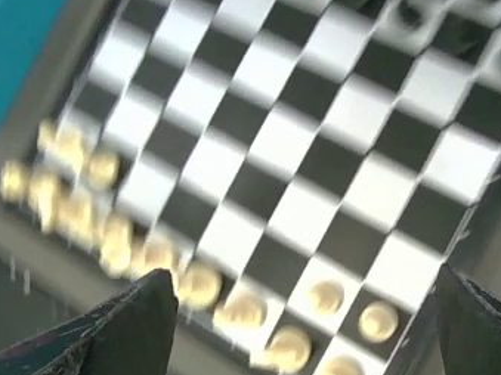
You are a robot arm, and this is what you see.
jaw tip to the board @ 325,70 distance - 24.7 cm
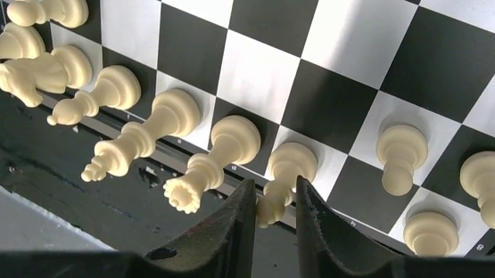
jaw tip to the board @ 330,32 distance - 6.7 cm
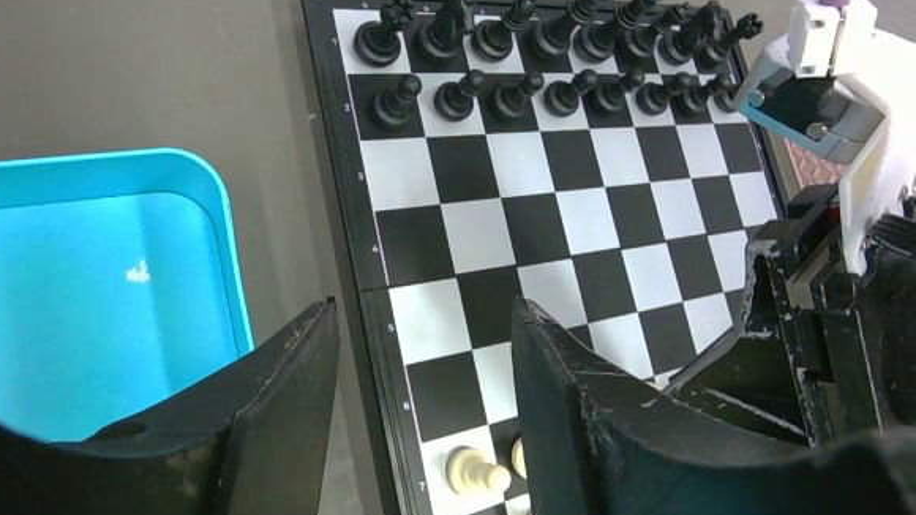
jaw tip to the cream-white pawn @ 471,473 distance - 14.5 cm
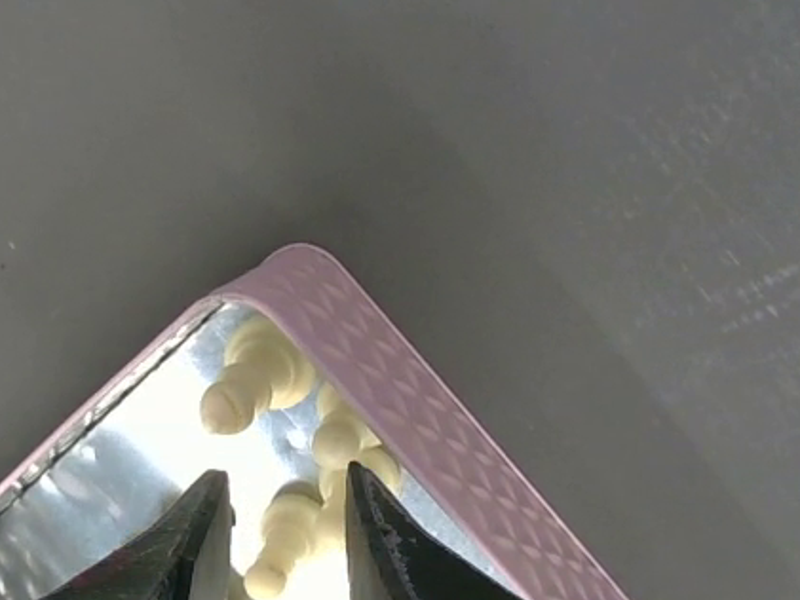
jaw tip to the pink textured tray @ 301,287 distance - 4.2 cm
